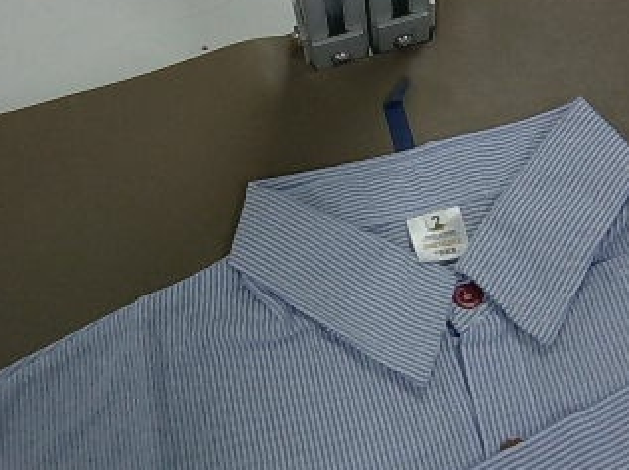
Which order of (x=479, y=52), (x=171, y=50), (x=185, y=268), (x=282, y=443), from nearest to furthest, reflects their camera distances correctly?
(x=282, y=443) → (x=185, y=268) → (x=479, y=52) → (x=171, y=50)

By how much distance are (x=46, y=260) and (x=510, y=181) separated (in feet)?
0.732

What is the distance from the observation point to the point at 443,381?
0.395 m

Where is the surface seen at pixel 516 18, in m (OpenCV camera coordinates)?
(0.104, -0.111, 0.468)

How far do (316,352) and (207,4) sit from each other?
318 millimetres

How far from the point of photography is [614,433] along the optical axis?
0.376 meters

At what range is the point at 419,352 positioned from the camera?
0.397m

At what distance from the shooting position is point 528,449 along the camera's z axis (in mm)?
377

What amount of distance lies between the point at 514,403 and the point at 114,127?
239 mm

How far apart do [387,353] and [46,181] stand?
19.4 centimetres

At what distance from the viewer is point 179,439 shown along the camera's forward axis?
396mm

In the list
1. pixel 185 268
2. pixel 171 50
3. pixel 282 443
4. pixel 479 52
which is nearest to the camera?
pixel 282 443

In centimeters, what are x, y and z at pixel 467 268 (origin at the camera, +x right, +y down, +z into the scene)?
(6.8, 1.5, 40.9)

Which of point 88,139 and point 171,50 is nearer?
point 88,139

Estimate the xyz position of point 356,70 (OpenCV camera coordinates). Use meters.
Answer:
(0.021, -0.083, 0.462)

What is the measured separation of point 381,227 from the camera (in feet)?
1.406

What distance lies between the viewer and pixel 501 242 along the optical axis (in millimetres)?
416

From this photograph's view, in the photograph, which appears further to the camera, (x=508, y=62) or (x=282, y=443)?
(x=508, y=62)

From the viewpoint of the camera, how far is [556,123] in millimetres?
428

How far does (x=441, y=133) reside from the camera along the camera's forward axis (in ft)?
1.463

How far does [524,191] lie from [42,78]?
359 millimetres

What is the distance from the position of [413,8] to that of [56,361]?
236 millimetres

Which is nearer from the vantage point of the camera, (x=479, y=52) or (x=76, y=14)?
(x=479, y=52)
